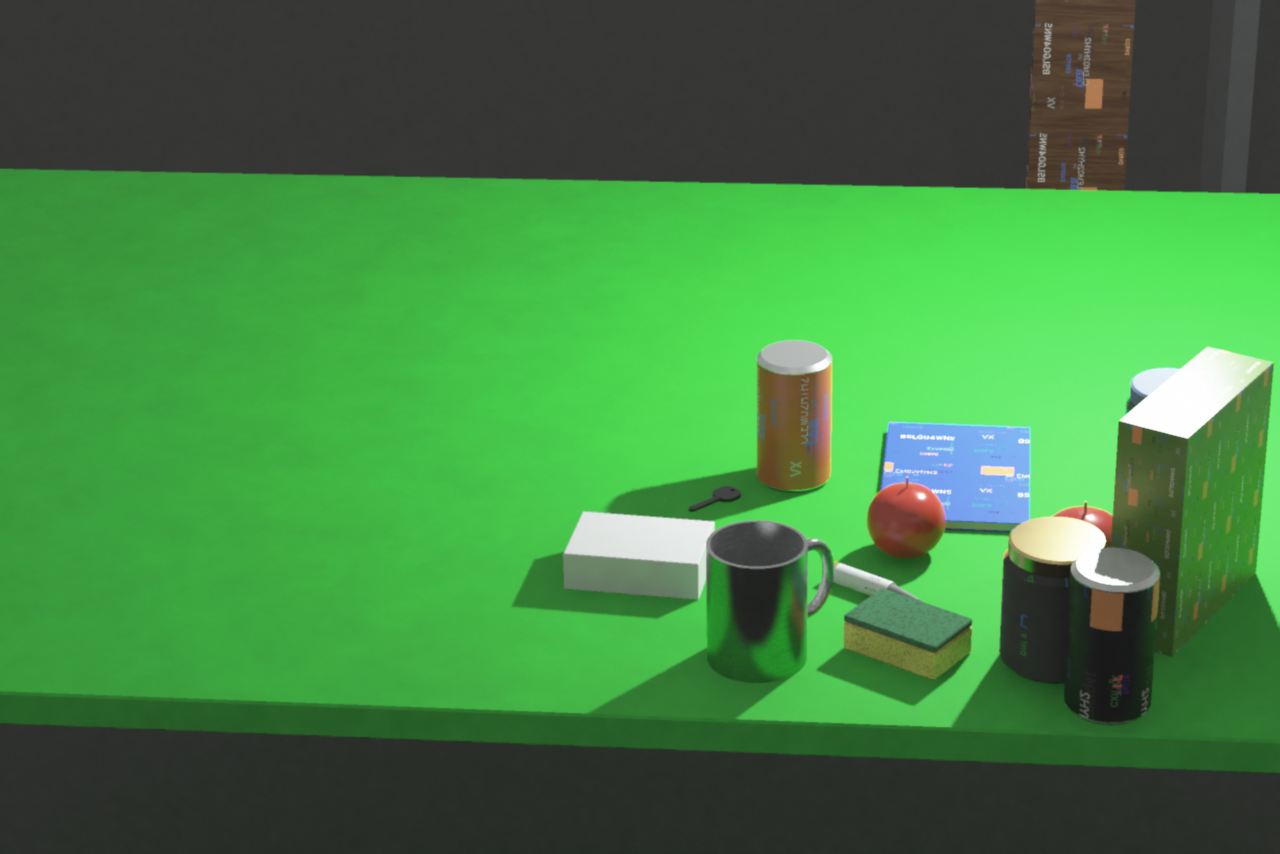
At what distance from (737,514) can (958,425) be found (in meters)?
0.256

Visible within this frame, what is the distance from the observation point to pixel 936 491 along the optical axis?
98.77 inches

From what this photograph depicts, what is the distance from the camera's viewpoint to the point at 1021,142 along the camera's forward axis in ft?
17.835

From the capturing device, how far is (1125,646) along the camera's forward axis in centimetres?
214.3

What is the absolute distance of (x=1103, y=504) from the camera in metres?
2.502

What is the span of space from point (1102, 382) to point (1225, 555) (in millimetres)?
440

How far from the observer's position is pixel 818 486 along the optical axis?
2.533 metres

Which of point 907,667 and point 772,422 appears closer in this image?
point 907,667

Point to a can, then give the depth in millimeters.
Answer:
[793, 416], 2495 millimeters

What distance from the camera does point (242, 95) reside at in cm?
575.8

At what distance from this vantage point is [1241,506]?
2.318 metres

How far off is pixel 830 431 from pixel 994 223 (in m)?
0.645

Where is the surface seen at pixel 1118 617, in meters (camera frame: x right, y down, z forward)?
(0.356, 0.142, 2.131)

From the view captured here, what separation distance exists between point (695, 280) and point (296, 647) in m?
0.812

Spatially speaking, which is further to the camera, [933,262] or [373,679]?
[933,262]

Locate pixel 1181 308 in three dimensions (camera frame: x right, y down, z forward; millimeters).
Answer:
(544, -119, 2881)

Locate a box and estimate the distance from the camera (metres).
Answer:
(637,555), 2.363 metres

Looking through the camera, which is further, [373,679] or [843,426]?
[843,426]

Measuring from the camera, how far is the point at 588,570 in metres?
2.370
